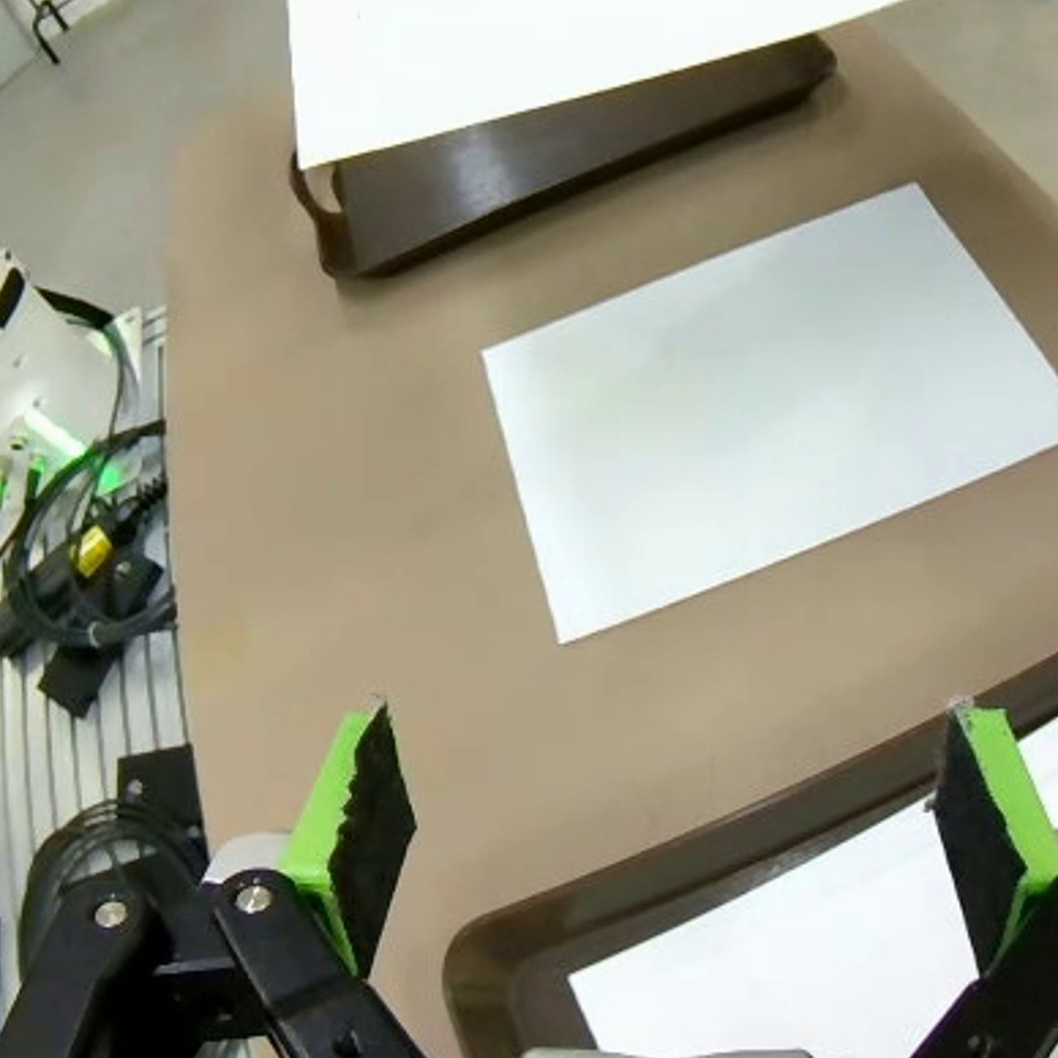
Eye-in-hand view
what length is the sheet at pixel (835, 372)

295 millimeters

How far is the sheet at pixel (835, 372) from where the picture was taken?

538 millimeters

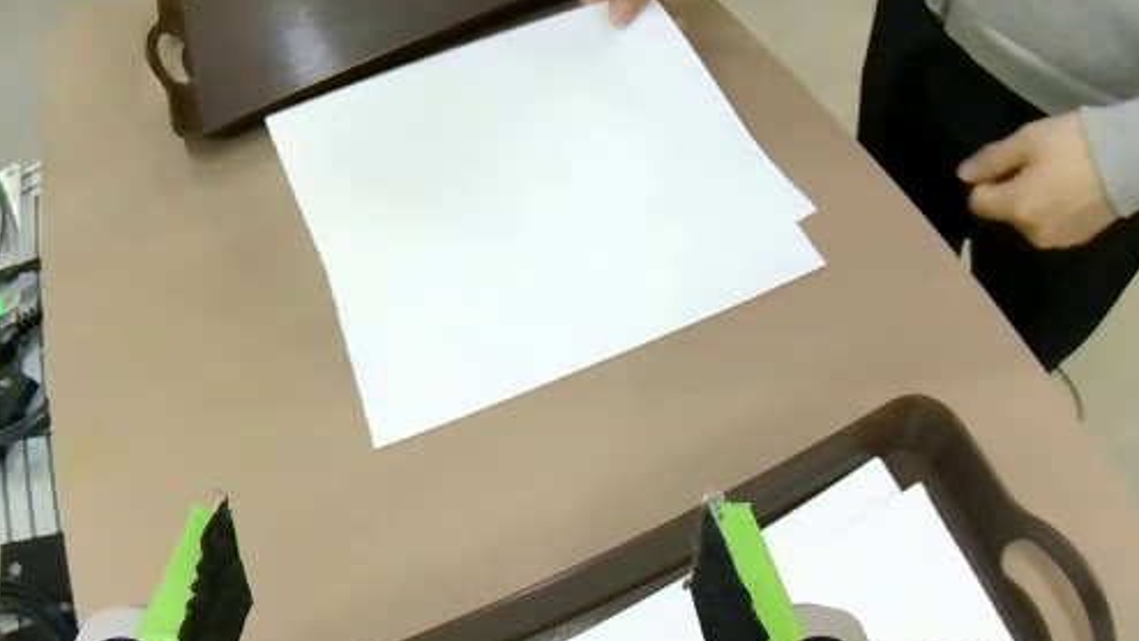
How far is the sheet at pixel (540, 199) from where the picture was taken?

558 millimeters

